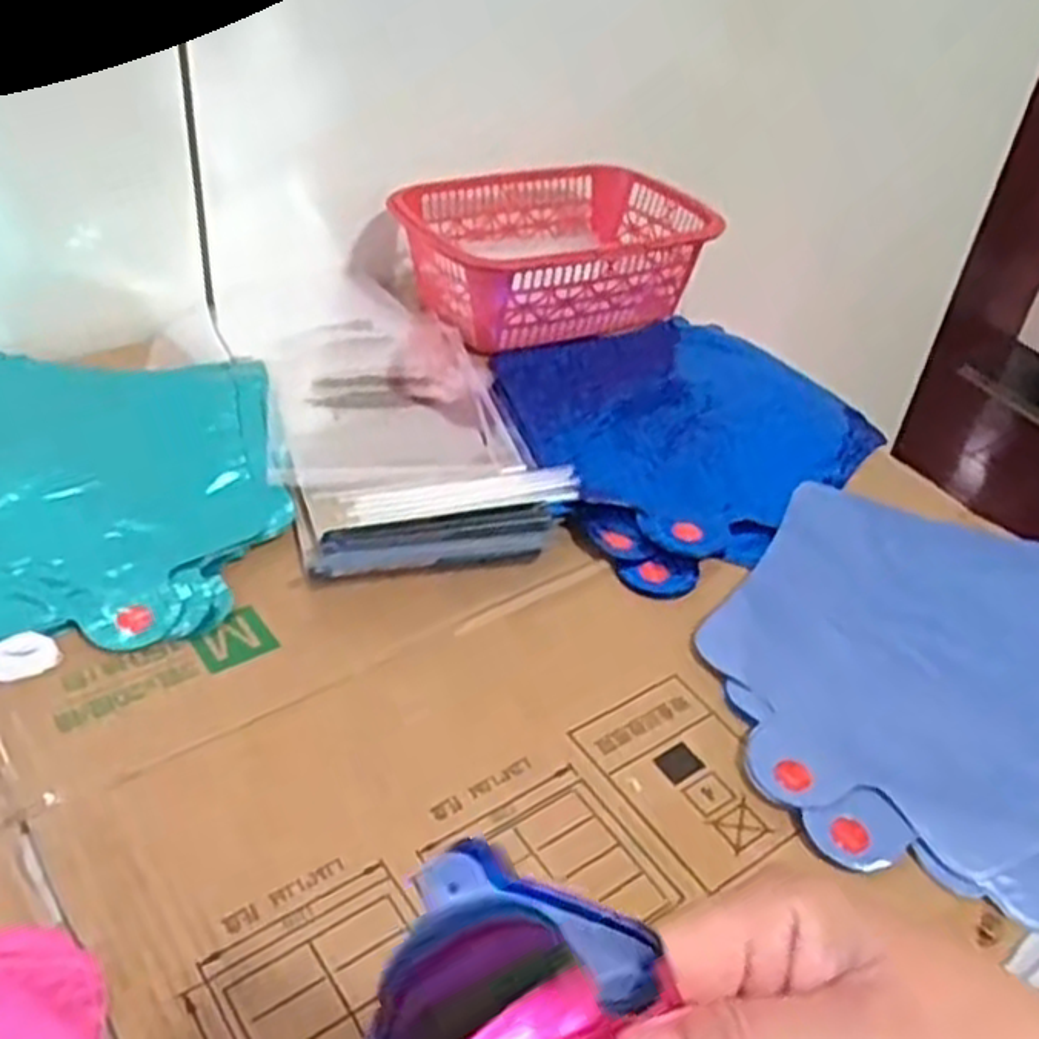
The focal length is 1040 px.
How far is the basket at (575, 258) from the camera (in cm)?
73.7
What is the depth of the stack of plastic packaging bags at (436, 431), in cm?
61.4
